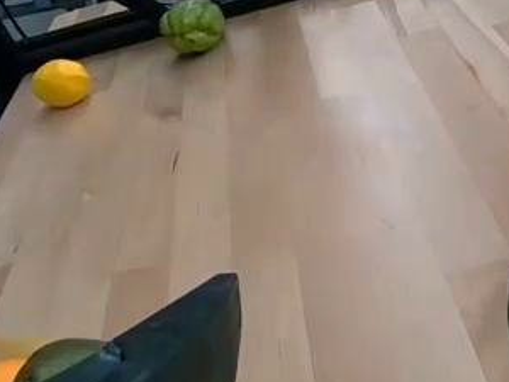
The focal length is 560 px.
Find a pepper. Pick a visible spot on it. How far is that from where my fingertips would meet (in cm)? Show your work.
Where the fingertips would meet: pixel (372, 303), depth ≈ 10.9 cm
Pepper: pixel (194, 22), depth ≈ 62.3 cm
Forward = object depth − fingertip depth = 62.3 − 10.9 = 51.4 cm
Right of the fingertips ≈ -15.1 cm
Down from the fingertips ≈ -22.9 cm
Total distance = √(forward² + right² + down²) = √(51.4² + (-15.1)² + (-22.9)²) = 58.3 cm
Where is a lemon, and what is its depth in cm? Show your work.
Location: (60, 80)
Opposite edges: (33, 84), (92, 84)
Apparent size = 92 − 33 = 59 px
Physical size ≈ 6.3 cm
Depth = focal length × physical size ÷ apparent size = 560 × 6.3 ÷ 59 = 59.8 cm
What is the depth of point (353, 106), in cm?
51.3
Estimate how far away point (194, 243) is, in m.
0.42
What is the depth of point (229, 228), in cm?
42.8
